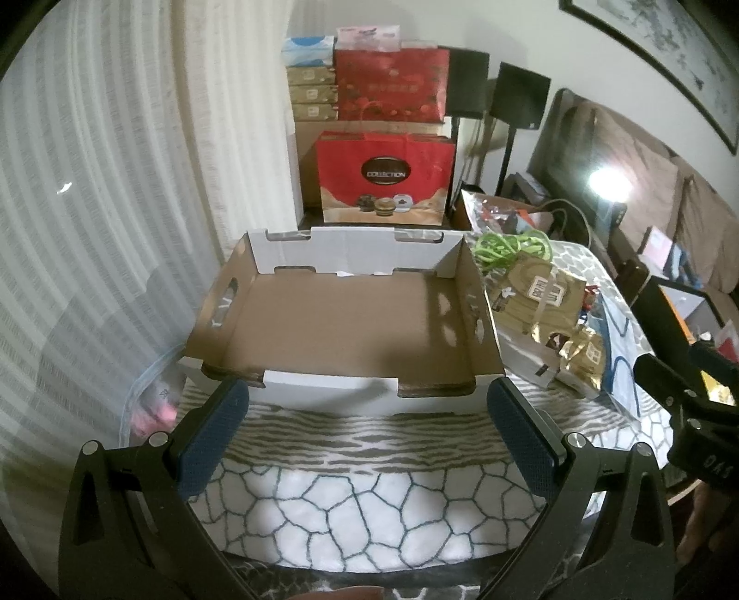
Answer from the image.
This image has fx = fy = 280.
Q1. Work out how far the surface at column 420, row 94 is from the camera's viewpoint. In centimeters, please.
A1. 56.8 centimeters.

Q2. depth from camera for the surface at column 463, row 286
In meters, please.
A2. 0.297 meters.

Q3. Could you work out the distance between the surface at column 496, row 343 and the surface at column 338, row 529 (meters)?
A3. 0.186 meters.

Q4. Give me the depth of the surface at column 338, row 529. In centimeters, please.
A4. 15.8 centimeters.

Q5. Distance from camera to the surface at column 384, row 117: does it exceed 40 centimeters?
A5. Yes.

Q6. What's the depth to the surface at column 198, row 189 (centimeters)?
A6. 34.3 centimeters.

